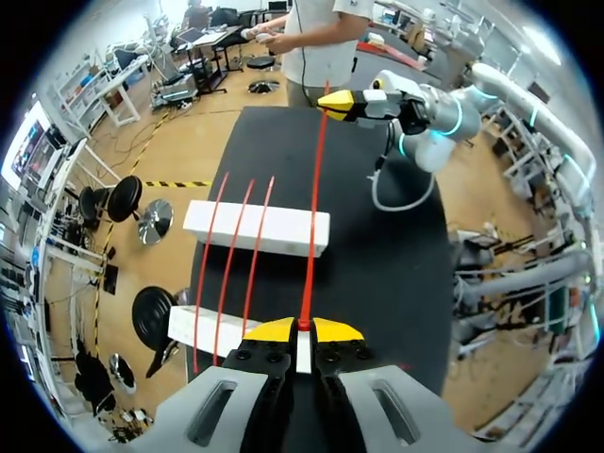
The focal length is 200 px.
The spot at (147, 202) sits 1283 mm from the camera.
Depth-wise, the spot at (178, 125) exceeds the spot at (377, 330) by 1170 mm.
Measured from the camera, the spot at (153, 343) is 610 mm away.
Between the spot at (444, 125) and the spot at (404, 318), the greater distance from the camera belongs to the spot at (404, 318).
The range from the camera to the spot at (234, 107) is 1673 mm.
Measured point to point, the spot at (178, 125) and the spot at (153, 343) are 2012 mm apart.
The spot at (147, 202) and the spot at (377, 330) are 1808 mm apart.
